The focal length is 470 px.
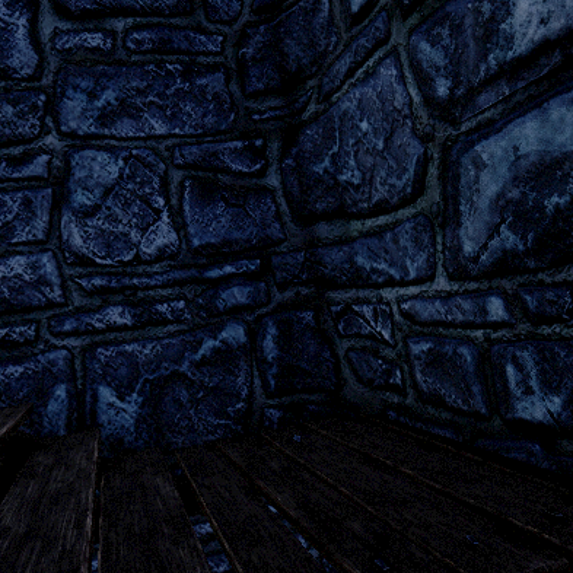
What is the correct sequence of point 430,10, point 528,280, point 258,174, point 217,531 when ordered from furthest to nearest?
point 258,174 → point 430,10 → point 528,280 → point 217,531

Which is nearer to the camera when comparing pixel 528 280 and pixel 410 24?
pixel 528 280

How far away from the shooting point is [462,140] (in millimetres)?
2146

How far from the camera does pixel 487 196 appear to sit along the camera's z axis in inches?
81.6

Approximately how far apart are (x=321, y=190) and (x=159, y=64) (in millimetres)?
1435

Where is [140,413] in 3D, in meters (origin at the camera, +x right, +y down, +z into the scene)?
(-0.96, 0.83, 2.93)

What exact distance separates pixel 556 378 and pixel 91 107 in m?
2.97

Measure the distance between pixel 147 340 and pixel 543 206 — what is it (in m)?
2.25

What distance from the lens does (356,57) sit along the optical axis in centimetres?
275

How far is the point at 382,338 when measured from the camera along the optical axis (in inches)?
115

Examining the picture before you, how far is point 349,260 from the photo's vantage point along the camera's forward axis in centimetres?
314

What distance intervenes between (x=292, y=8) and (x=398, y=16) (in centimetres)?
118

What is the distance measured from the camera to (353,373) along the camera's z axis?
3210 millimetres

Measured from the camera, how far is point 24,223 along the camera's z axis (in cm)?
275

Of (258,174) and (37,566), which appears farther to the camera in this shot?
(258,174)

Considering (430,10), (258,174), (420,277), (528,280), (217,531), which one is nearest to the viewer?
(217,531)

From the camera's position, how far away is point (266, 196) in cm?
337

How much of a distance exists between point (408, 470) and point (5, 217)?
2.67 m

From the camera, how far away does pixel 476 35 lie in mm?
2006

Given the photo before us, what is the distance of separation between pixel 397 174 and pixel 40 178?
85.6 inches

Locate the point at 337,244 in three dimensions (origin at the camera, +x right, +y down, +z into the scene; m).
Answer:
(0.31, -0.28, 3.19)

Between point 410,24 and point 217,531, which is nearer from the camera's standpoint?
point 217,531

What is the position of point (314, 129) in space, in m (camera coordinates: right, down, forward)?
(0.16, -1.07, 3.24)
